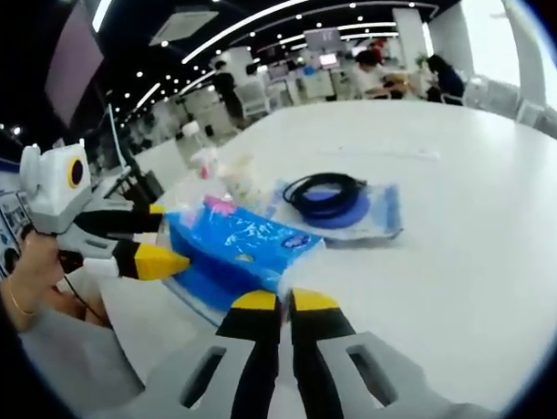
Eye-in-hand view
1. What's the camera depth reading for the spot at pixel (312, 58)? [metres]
About 3.71 m
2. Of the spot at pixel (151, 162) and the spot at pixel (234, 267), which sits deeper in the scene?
The spot at pixel (151, 162)
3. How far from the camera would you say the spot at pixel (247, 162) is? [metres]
About 0.32 m
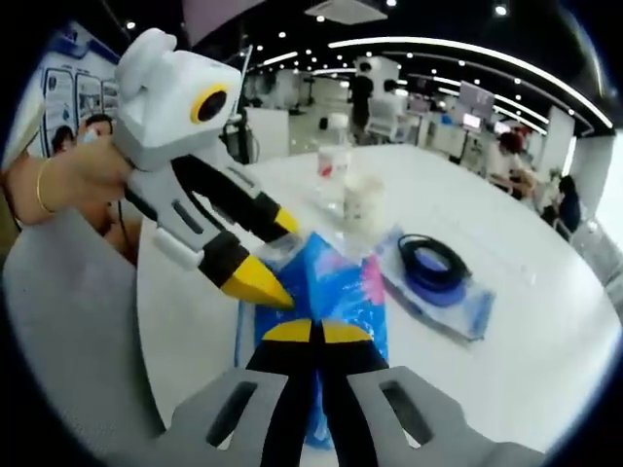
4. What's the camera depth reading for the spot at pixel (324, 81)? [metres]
About 4.13 m
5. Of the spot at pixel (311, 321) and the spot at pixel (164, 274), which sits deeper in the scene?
The spot at pixel (164, 274)
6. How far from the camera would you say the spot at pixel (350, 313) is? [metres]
About 0.12 m
